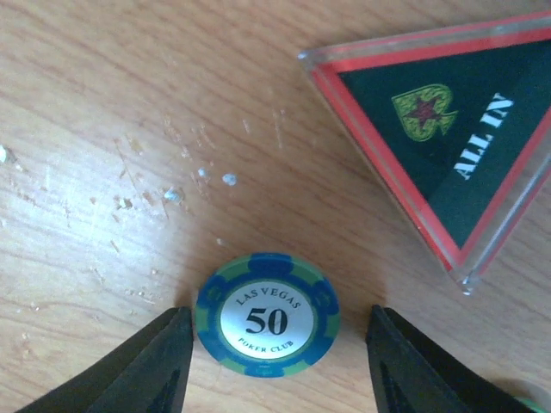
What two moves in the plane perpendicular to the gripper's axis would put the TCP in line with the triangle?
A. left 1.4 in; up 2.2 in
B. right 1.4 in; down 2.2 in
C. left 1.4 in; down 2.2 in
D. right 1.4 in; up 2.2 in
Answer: D
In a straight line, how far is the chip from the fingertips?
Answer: 0.3 in.
